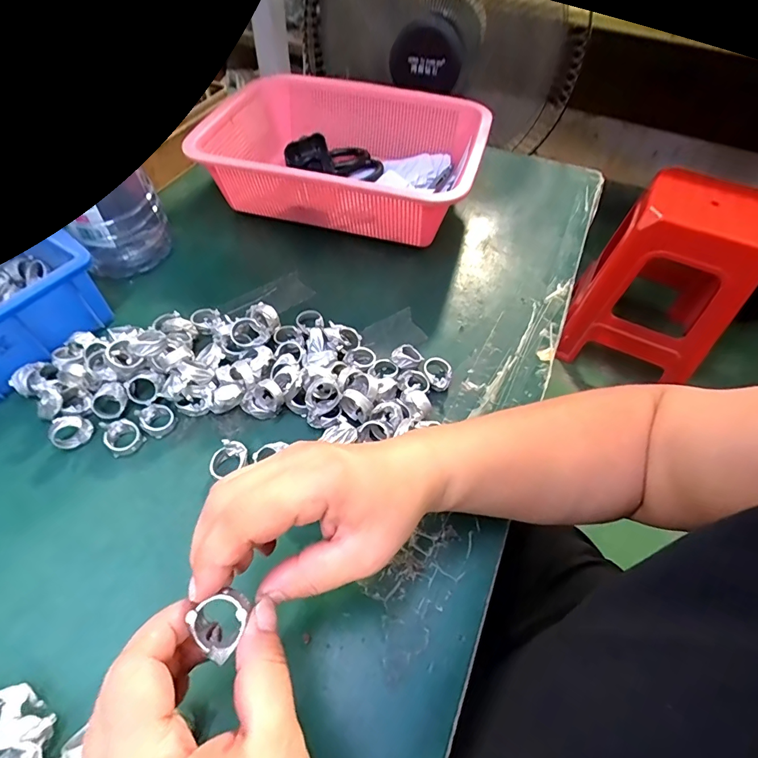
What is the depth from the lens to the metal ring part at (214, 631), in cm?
18.6
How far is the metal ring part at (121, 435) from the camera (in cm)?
32.8
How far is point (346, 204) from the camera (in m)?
0.45
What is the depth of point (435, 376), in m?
0.36
